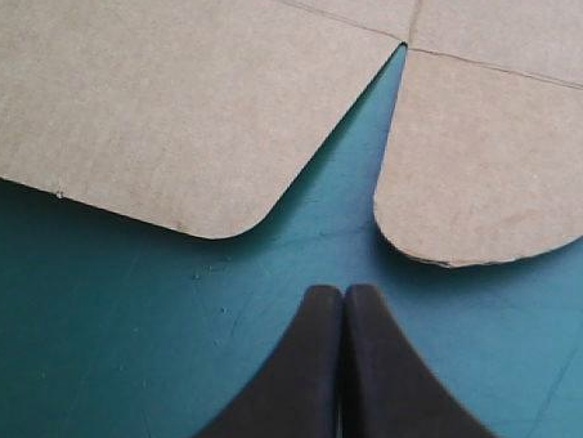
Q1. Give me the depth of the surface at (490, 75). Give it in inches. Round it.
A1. around 9 in

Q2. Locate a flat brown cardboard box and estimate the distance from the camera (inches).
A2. (182, 0), 9 in

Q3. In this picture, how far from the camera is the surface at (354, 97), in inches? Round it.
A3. around 9 in

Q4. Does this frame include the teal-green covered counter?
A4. yes

